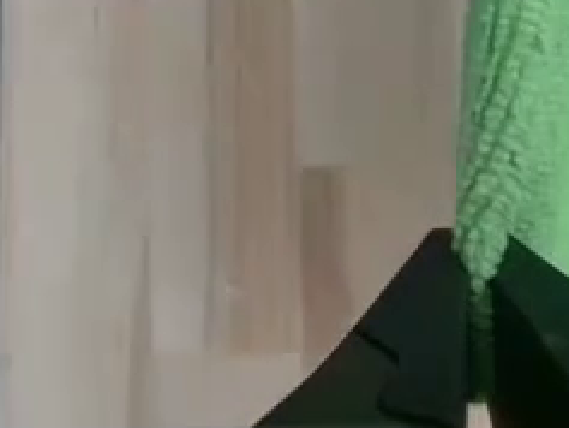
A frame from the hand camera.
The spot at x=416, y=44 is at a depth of 0.188 m.
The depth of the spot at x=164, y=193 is 0.219 m.
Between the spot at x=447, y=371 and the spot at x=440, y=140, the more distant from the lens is the spot at x=440, y=140.
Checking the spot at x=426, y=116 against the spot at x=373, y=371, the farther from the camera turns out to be the spot at x=426, y=116.
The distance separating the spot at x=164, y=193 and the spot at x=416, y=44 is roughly 0.079 m.
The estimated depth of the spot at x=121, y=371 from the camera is 0.224 m.
